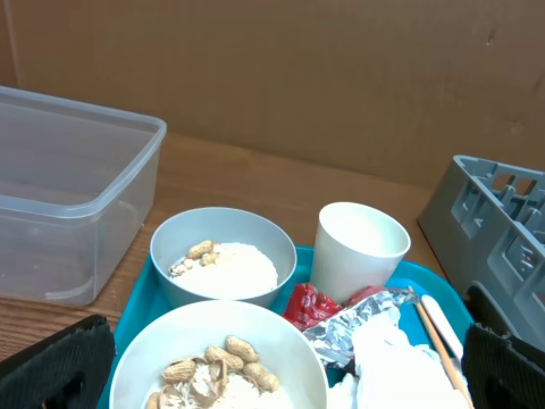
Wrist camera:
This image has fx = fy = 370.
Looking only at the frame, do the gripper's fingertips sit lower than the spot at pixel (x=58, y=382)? No.
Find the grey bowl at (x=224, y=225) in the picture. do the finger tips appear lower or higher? Lower.
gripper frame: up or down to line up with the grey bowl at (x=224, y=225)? Down.
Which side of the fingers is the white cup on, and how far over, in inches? Right 1.6 inches.
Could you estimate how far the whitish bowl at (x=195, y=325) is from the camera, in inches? Approximately 9.6 inches.
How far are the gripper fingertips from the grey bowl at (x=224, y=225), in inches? Approximately 10.4 inches.
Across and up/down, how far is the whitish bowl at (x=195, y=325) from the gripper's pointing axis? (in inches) Left 2.4 inches and down 4.2 inches.
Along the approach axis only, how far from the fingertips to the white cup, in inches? Approximately 6.4 inches.
